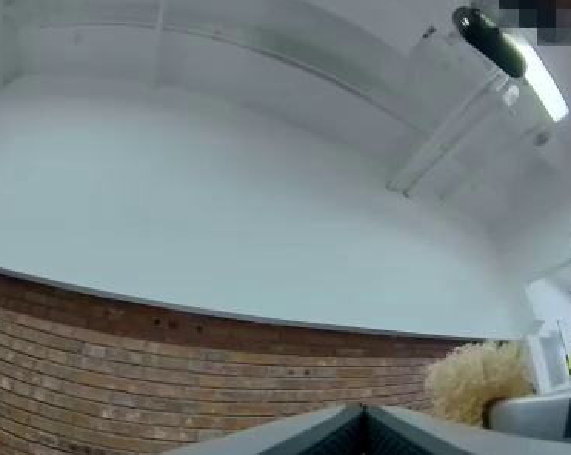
Is it pixel (559, 154) or pixel (322, 260) that's farther from the camera?
Pixel (559, 154) is more distant.
From the camera, how far is pixel (559, 200)? No need to be exact.
Estimated at 1.7 meters.
what is distance of pixel (539, 337) to the camera
No need to be exact.
It's 1.5 meters away.
